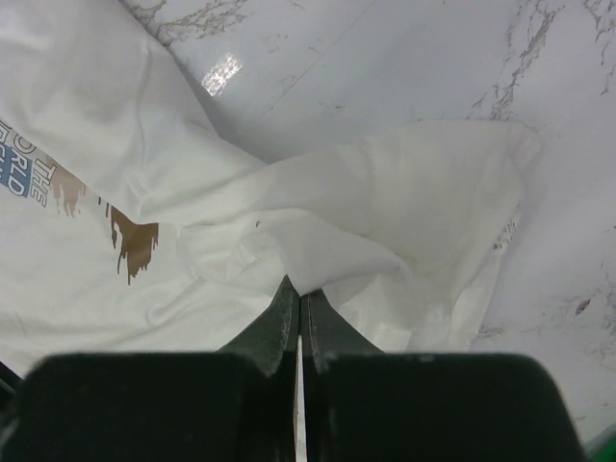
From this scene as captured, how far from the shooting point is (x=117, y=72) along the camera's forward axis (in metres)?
0.212

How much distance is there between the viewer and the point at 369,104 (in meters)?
0.227

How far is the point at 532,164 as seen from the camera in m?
0.230

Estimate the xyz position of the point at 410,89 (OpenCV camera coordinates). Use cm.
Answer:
(6.2, -8.5, 22.4)

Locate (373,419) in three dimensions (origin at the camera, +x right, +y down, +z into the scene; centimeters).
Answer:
(0.6, 1.5, 3.0)

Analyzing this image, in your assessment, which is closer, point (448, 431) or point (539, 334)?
point (448, 431)

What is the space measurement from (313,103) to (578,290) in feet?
0.703

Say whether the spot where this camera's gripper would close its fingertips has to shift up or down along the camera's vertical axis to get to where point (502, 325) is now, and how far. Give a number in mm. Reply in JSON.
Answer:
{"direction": "down", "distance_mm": 44}

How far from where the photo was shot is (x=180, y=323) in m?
0.269

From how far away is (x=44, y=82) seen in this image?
0.721 feet

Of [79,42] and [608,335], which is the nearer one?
[79,42]

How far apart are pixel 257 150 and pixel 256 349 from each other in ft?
0.588

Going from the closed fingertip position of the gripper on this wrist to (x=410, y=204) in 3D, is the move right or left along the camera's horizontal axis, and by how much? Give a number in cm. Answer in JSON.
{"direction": "right", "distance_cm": 6.3}

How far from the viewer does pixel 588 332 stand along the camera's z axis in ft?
0.842

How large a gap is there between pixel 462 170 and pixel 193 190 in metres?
0.152

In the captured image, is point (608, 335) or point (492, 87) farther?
point (608, 335)

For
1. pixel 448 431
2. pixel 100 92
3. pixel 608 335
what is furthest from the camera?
pixel 608 335

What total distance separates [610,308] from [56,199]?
38.4cm

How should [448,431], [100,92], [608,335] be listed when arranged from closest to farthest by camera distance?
[448,431], [100,92], [608,335]

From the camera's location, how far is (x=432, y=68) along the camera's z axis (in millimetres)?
220

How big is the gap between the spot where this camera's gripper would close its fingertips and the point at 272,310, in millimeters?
45

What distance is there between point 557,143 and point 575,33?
6.1 cm

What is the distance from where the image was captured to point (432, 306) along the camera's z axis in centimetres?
23.6

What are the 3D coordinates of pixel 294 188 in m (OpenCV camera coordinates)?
(-0.006, -0.022, 0.188)

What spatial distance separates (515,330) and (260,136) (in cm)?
21.8

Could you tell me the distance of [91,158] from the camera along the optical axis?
0.218 meters

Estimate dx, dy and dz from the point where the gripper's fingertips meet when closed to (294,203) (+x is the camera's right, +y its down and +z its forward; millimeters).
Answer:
(-4, -35, 38)
